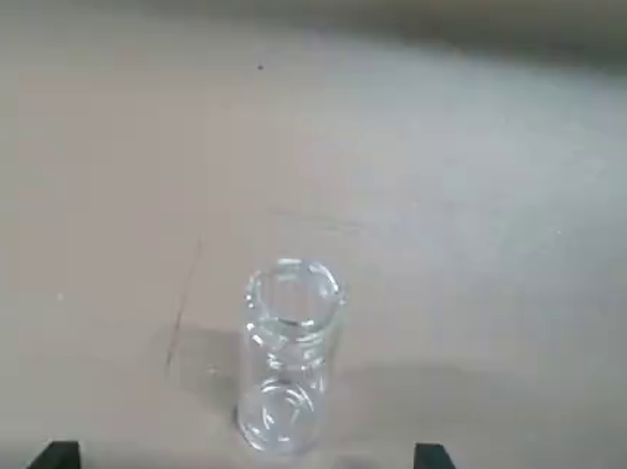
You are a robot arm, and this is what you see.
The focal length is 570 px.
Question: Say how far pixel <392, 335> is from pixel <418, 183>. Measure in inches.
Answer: About 3.6 in.

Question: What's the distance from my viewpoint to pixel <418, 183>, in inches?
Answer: About 11.0 in.

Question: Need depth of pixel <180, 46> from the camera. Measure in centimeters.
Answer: About 34.3 cm.

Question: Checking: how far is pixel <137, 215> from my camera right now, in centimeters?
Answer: About 24.8 cm.

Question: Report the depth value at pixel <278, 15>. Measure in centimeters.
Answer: About 37.8 cm.

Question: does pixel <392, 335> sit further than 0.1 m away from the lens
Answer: Yes.

